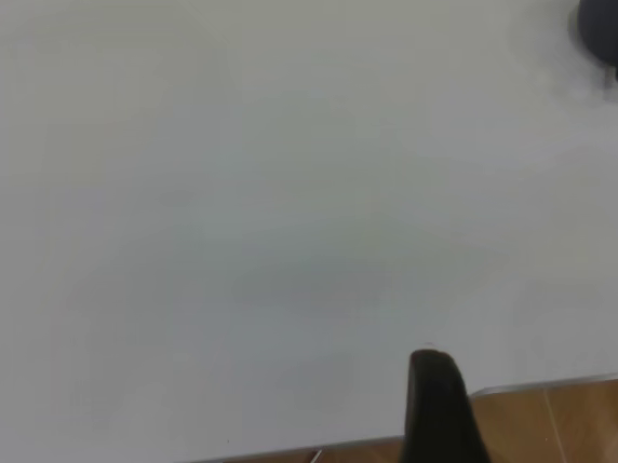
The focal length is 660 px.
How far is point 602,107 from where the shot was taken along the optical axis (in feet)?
1.761

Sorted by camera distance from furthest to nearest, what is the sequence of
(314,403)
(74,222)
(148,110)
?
(148,110)
(74,222)
(314,403)

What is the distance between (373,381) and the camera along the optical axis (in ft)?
1.451

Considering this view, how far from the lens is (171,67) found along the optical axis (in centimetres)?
57.8

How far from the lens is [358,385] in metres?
0.444

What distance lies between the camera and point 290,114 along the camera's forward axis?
1.800ft

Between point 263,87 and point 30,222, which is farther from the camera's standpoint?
point 263,87

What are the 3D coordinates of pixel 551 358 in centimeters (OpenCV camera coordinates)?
(16.4, 8.6, 44.6)

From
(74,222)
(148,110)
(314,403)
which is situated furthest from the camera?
(148,110)

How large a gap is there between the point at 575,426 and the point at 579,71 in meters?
0.798

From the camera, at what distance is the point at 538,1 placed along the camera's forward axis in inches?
23.31

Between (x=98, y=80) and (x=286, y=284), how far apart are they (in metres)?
0.252

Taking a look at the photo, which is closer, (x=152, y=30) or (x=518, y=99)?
(x=518, y=99)

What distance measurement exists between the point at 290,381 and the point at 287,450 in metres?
0.045

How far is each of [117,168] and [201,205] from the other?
0.078 meters

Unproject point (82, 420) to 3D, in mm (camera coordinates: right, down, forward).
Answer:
(-150, 126, 444)

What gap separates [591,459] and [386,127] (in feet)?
2.840

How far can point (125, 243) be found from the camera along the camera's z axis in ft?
1.648

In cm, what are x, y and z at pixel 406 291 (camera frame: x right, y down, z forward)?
(7.0, 4.3, 47.2)

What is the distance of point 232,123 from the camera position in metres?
0.548

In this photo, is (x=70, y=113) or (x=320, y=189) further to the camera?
(x=70, y=113)

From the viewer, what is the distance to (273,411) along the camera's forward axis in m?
0.439
